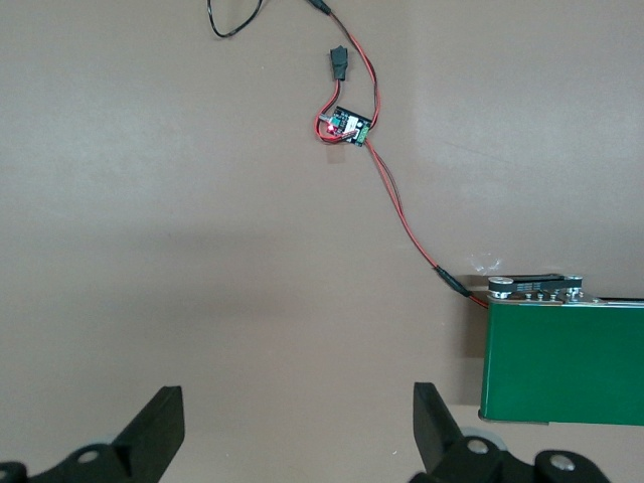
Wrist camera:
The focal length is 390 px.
distance from fingertips to the small circuit board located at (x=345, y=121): 39 centimetres
